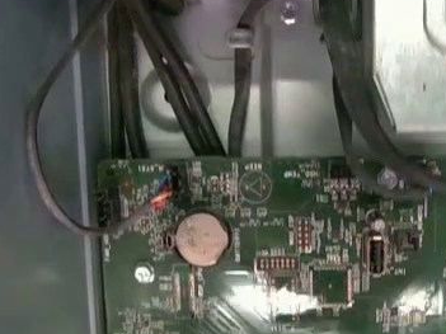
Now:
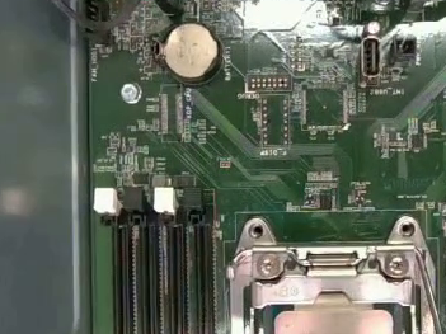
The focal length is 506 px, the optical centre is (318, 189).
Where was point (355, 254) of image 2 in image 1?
out of view
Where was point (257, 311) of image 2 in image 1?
out of view
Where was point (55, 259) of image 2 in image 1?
out of view
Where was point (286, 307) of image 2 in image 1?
out of view
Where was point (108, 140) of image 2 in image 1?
[124, 316]
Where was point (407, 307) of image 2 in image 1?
out of view
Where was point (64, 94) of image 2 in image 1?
[81, 289]
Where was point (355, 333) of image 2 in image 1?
out of view
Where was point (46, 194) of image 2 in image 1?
out of view
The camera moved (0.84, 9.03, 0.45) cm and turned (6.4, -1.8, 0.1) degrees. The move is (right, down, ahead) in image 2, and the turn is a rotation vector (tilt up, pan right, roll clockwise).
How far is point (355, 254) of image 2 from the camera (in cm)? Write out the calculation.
Same point in image 1: out of view, so can't triangulate
Depth by eye ≈ 18.2 cm
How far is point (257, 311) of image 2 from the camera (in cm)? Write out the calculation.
Same point in image 1: out of view, so can't triangulate
Depth by eye ≈ 18.3 cm
